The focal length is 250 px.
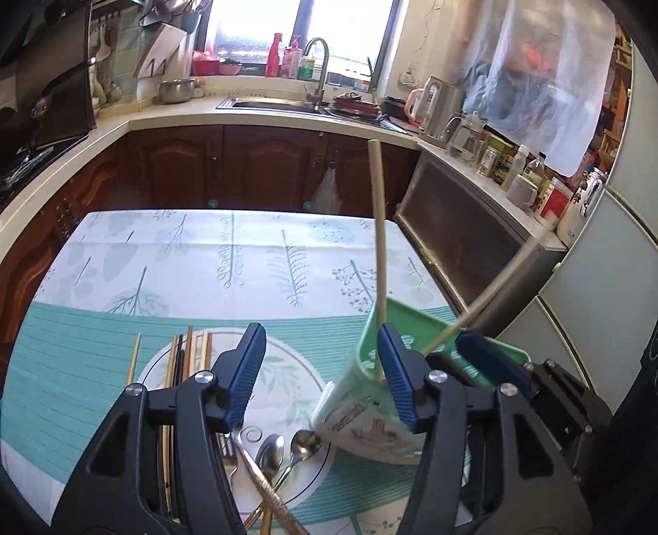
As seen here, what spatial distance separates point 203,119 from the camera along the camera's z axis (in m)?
0.682

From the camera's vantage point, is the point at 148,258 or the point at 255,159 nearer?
the point at 148,258

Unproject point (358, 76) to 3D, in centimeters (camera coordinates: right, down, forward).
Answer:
(22.3, -122.2, 133.7)

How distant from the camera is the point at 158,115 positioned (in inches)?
24.72

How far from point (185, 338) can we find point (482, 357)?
277 millimetres

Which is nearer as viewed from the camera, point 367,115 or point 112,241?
point 112,241

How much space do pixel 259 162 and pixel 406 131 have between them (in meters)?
0.706

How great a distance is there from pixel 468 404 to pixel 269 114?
904 mm

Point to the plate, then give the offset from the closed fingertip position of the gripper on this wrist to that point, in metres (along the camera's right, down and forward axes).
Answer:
[288,379], offset (-0.037, 0.085, 0.109)

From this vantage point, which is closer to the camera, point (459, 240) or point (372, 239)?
point (372, 239)

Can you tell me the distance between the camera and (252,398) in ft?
0.701

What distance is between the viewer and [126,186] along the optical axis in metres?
0.691

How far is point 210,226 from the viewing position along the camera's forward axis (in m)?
0.394

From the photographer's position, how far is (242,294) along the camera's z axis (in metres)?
0.312

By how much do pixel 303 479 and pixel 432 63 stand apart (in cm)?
195.4

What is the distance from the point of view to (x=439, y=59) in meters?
1.138

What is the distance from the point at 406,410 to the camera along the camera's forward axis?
7.4 centimetres

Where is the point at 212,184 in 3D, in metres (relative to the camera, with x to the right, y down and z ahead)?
(-0.419, -0.292, 0.852)
